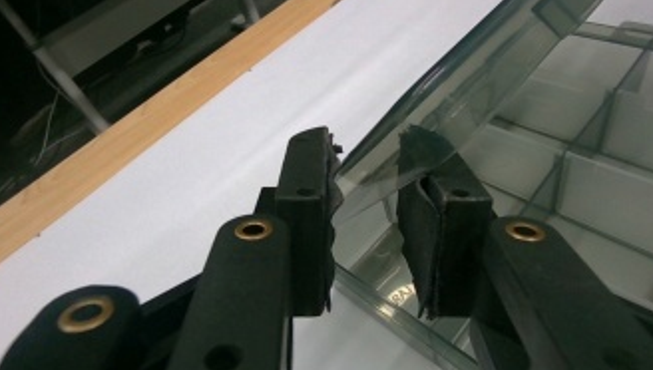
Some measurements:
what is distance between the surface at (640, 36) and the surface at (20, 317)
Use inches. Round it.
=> about 15 inches
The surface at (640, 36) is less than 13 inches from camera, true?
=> yes
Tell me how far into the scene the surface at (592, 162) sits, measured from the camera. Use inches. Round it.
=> about 7 inches
